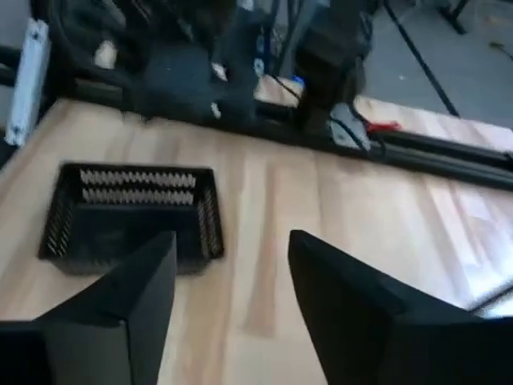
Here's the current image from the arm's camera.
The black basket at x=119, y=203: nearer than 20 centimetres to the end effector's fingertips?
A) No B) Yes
A) No
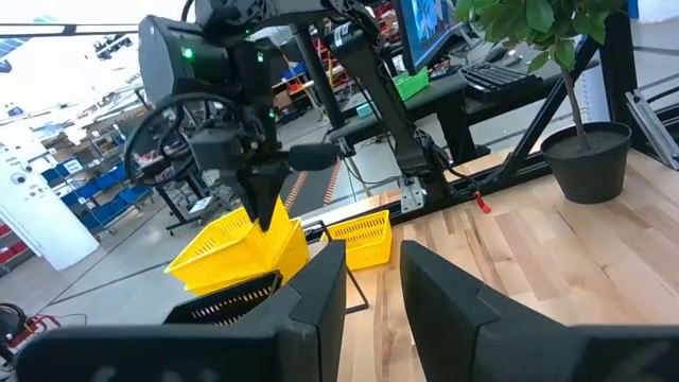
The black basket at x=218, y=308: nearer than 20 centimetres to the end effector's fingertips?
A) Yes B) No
B) No
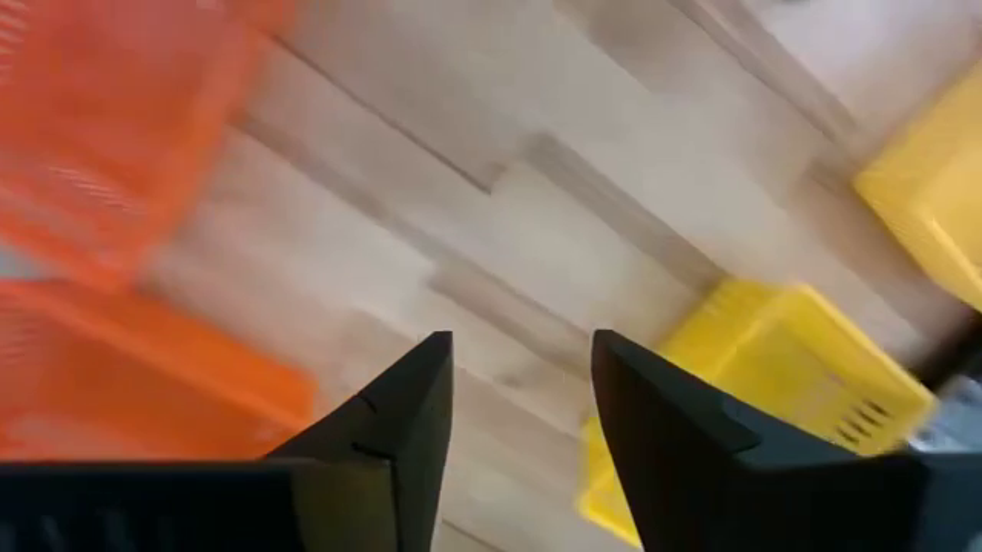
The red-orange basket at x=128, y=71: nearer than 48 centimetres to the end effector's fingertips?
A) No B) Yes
B) Yes
